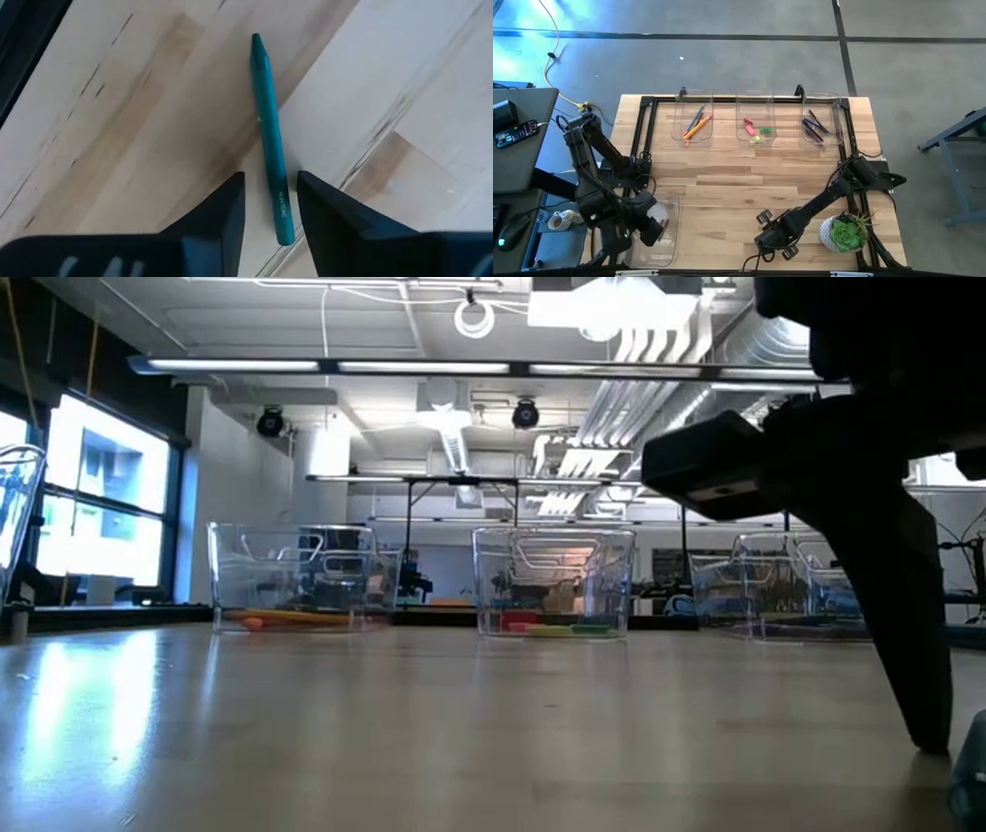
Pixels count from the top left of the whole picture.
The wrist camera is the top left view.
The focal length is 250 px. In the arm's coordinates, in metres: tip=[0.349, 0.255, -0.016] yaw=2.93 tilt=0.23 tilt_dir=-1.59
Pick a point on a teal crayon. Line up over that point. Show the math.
Teal crayon: pixel (268, 132)
Where the gripper would land: (274, 181)
Offset right in the image ≈ -0.004 m
Offset up in the image ≈ 0.023 m
Image right, in the arm's axes = (cos(yaw), sin(yaw)) = (cos(2.93), sin(2.93)) = (-0.978, 0.210)
Image up, in the arm's axes = (-sin(yaw), cos(yaw)) = (-0.210, -0.978)
Move = offset right * image right + offset up * image up = -0.004 * (-0.978, 0.210) + 0.023 * (-0.210, -0.978) = (-0.001, -0.023) m
New position = tip + move = (0.349, 0.255) + (-0.001, -0.023) = (0.348, 0.232) m
Distance to move = sqrt((-0.001)^2 + (-0.023)^2) = 0.023 m
Lined up before the move (within 0.02 m)? 0.023 >= 0.02, so no
